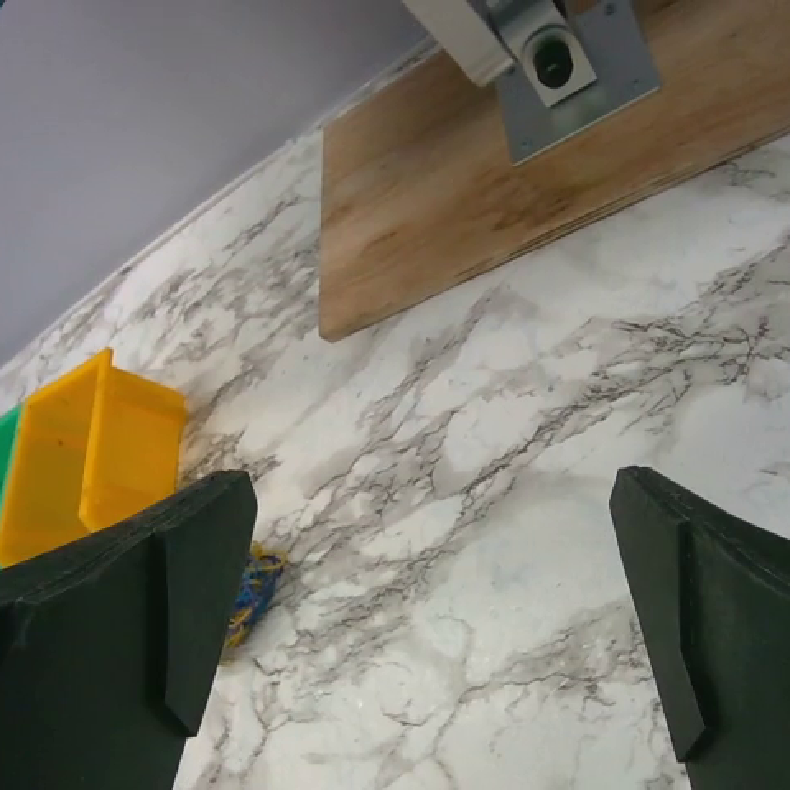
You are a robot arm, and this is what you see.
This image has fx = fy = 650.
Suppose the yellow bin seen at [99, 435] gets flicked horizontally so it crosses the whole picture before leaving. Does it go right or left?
right
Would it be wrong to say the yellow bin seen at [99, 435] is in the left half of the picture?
no
